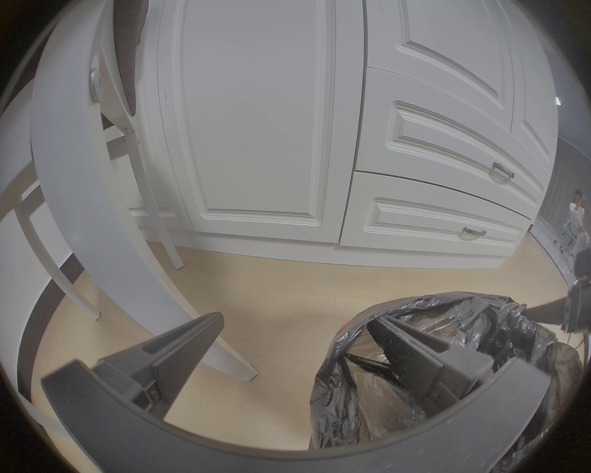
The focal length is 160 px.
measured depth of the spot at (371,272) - 417 millimetres
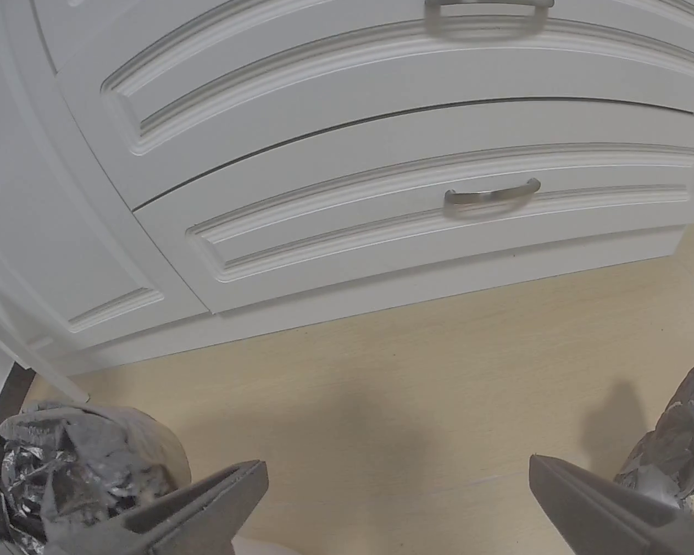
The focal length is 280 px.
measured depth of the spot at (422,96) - 228 millimetres
